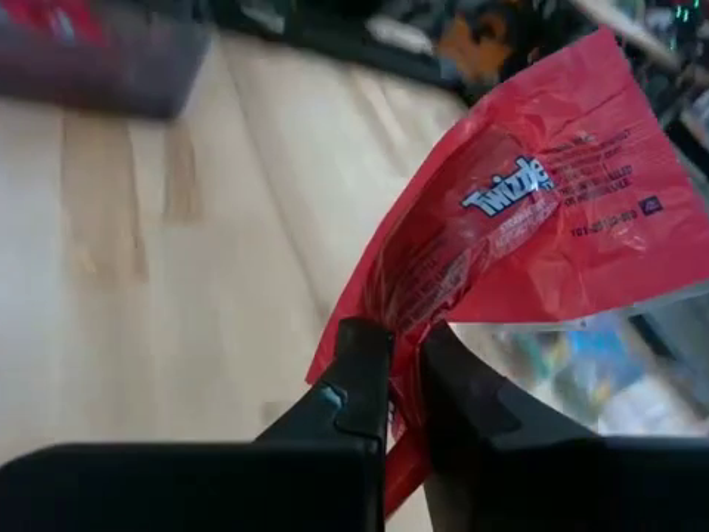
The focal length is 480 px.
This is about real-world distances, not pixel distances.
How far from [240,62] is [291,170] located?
6.16 inches

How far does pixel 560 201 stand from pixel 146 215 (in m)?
0.26

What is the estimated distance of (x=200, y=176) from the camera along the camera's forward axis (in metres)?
0.35

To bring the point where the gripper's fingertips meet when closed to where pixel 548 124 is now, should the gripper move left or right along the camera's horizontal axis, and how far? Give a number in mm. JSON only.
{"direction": "right", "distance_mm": 33}

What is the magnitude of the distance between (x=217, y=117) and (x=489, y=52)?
9.954 feet

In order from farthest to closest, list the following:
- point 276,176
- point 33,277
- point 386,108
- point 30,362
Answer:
1. point 386,108
2. point 276,176
3. point 33,277
4. point 30,362

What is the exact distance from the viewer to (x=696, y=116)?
13.871 feet

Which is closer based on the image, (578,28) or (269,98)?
(269,98)

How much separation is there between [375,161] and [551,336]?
0.23 metres

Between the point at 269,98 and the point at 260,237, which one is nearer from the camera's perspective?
the point at 260,237

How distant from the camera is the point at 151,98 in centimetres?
34.4

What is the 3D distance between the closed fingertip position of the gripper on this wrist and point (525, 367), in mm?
289

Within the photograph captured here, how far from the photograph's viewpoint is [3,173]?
274 millimetres

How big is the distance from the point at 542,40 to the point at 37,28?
3.39 meters

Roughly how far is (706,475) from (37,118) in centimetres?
37.8

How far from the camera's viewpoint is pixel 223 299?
287 mm

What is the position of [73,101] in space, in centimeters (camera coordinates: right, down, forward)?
(-19.1, -11.2, 32.6)

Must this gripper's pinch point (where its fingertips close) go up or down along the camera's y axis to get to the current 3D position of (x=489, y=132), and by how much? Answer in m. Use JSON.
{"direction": "up", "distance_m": 0.048}

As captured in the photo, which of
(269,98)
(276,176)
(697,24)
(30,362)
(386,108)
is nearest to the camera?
(30,362)

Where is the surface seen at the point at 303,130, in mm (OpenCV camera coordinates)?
(-47, -126, 446)

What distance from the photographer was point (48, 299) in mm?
239

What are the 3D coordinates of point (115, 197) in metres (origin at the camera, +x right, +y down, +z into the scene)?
(-0.149, -0.043, 0.300)

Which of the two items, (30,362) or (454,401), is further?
(30,362)

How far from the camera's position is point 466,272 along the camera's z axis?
0.10 metres

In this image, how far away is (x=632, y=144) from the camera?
4.21 inches

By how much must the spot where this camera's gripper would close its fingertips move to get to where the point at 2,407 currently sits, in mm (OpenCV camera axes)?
(-160, 41, 92)

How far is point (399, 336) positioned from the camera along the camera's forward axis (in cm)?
9.7
